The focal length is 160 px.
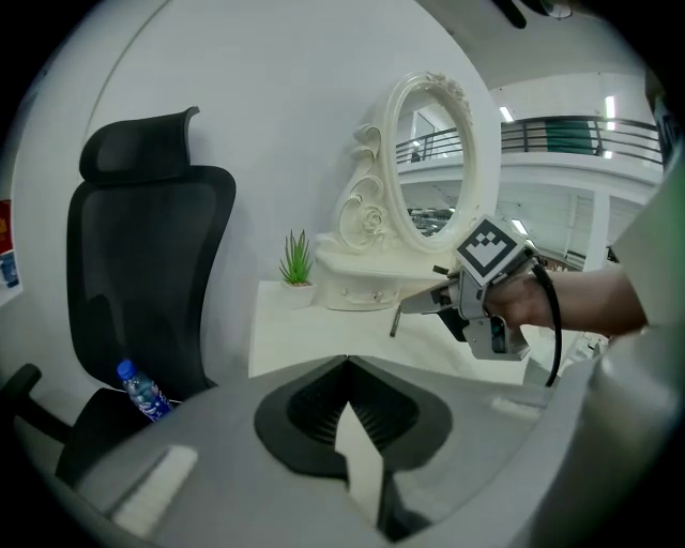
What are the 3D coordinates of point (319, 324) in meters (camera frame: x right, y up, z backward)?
(-0.039, -0.078, -0.252)

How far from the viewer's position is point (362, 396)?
0.280 feet

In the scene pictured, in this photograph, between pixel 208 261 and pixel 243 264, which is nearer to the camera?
pixel 208 261

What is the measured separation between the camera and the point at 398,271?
337mm

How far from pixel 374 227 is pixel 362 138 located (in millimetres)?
224

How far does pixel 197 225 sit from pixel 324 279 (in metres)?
0.266

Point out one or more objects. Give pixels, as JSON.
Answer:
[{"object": "black office chair", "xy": [150, 246]}, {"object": "blue bottle", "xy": [141, 390]}]

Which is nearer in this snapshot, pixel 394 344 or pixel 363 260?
pixel 394 344

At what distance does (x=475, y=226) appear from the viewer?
161 millimetres

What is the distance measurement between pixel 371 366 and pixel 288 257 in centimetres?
23.0

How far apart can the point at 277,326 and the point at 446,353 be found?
27.5cm

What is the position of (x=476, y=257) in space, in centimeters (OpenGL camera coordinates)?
(14.9, 2.1, -15.1)

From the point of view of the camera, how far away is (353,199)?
35.5 centimetres

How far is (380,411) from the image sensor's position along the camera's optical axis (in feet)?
0.231

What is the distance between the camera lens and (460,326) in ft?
0.629

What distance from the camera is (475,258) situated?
0.499ft

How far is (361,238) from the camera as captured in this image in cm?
40.0
